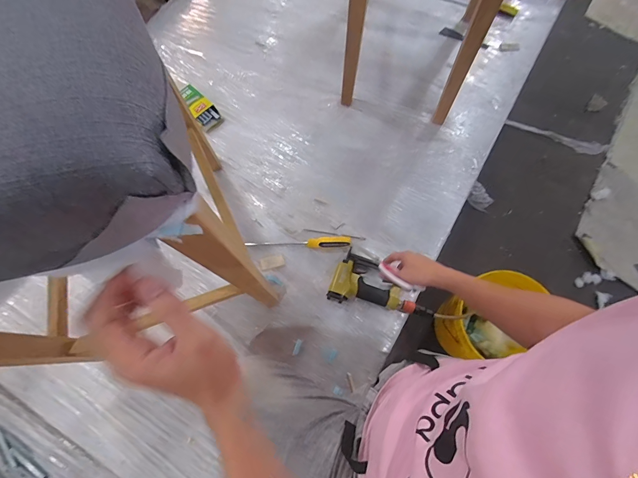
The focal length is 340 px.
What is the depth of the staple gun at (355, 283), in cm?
82.4
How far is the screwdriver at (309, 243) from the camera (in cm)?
87.6
